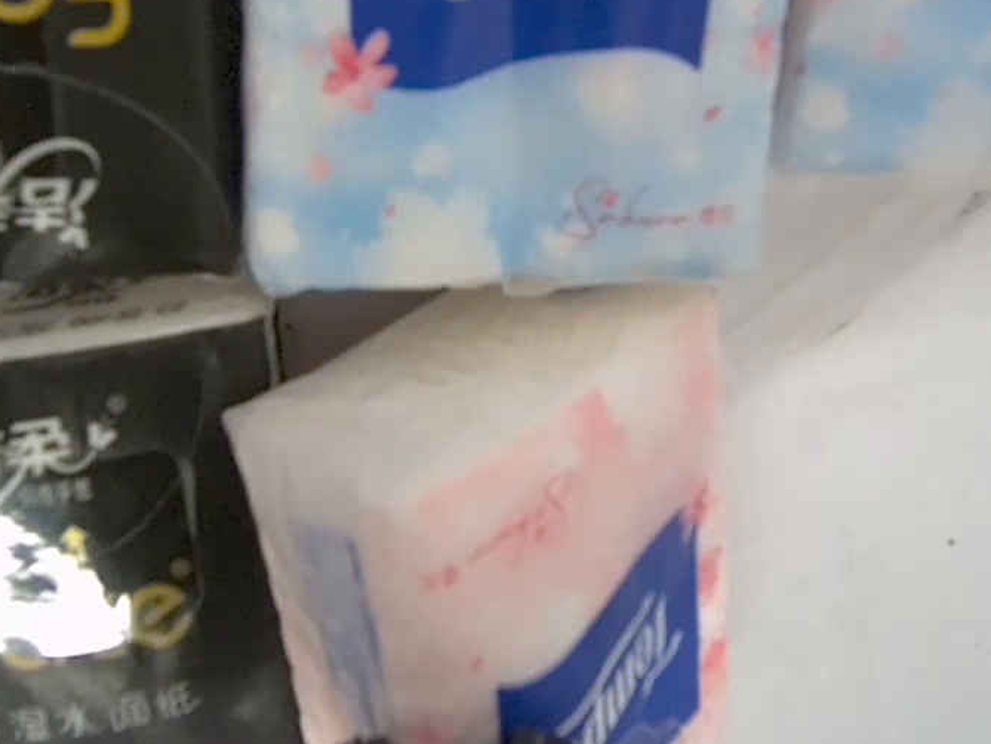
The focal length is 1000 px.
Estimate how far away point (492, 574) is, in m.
0.089
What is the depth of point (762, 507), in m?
0.145
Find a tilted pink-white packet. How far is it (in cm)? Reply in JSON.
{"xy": [501, 509], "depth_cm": 8.9}
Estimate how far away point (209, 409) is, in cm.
10.0
